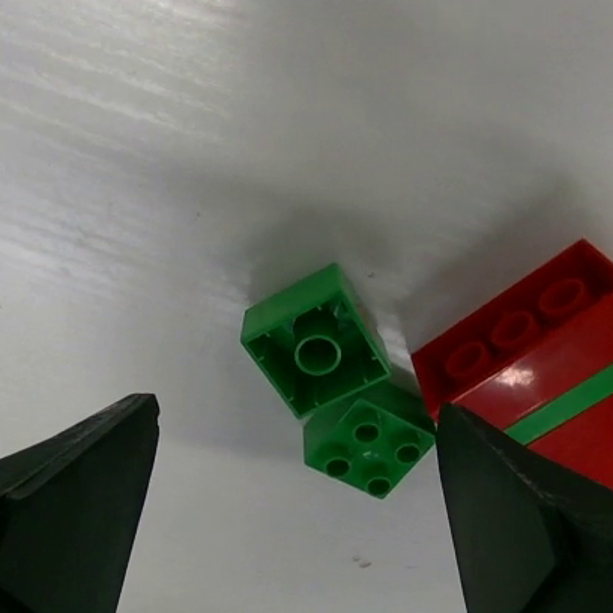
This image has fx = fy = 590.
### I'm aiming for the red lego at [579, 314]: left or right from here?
Right

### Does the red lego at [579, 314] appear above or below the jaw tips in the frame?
Above

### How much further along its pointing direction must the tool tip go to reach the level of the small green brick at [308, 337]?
0.9 inches

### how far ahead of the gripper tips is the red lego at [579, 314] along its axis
0.9 inches

